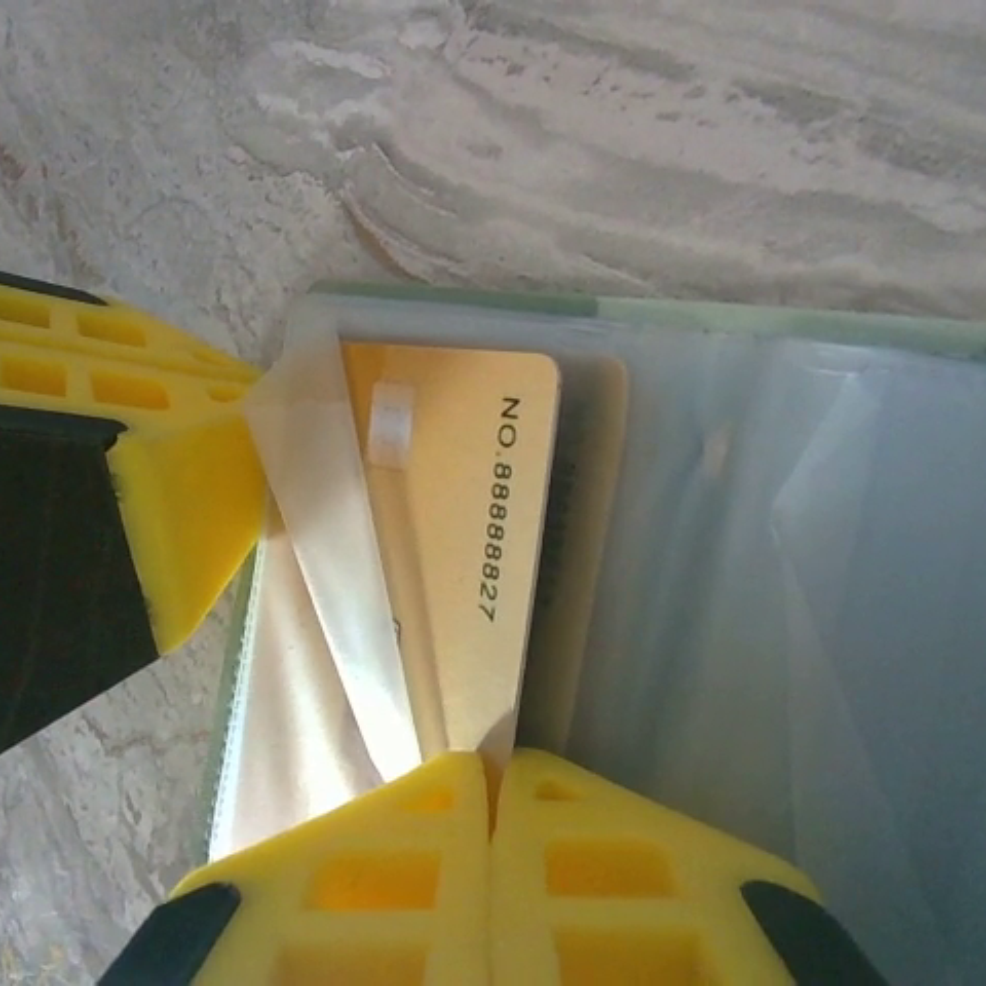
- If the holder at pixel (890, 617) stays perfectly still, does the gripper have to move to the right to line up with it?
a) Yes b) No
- a) Yes
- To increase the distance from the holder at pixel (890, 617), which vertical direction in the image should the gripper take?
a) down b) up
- a) down
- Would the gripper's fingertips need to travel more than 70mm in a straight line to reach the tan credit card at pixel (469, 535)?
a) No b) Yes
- a) No
